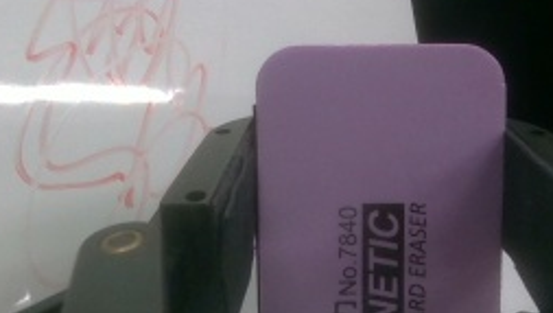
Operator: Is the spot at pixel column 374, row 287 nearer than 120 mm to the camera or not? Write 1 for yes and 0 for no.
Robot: 1
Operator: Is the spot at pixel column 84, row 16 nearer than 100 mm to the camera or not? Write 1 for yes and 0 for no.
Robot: 0
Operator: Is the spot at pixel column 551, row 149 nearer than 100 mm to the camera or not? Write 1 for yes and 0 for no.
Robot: 1
